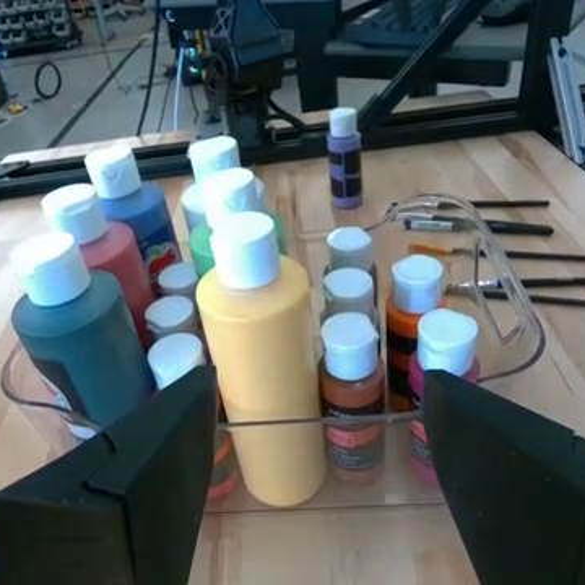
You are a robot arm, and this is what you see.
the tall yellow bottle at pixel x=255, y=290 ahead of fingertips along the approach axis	10.7 centimetres
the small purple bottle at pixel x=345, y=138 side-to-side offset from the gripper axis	5.9 centimetres right
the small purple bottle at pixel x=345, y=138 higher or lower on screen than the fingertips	higher
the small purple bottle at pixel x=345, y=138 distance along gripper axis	44.3 centimetres
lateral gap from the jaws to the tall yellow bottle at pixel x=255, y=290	1.7 centimetres left
